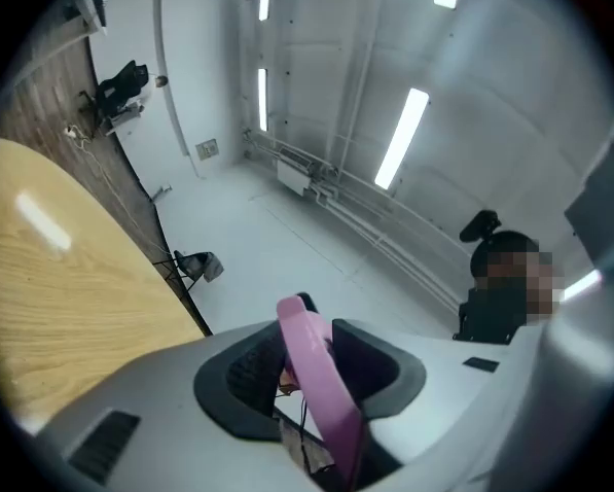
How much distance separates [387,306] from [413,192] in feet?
7.100

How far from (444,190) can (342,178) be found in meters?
2.092

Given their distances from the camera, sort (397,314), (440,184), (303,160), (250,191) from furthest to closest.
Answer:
1. (250,191)
2. (303,160)
3. (397,314)
4. (440,184)

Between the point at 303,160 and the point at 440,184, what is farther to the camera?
the point at 303,160

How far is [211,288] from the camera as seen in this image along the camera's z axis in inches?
99.72

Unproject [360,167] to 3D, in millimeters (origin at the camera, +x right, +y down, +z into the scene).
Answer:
(1103, -1620, 2886)

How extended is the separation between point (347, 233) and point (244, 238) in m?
2.230

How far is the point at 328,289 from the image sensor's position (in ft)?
8.865

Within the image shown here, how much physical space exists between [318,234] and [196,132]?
429.4 centimetres

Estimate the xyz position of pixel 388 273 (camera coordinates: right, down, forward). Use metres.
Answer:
(1.643, 0.564, 2.924)

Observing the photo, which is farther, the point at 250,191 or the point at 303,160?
the point at 250,191

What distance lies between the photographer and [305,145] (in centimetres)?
340.9

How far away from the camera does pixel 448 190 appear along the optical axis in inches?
78.15

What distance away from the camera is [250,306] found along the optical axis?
2459 mm

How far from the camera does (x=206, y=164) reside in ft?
13.024

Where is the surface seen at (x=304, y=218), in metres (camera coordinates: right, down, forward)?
(-0.048, -0.628, 3.530)

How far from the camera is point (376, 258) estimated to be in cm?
308.4

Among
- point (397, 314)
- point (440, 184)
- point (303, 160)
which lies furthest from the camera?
point (303, 160)

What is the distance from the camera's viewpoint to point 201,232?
3136mm

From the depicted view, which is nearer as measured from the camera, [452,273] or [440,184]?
[440,184]

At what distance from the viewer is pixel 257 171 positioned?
4.453 metres

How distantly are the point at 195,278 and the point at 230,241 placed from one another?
114.6 cm

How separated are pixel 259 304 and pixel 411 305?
2.818 meters
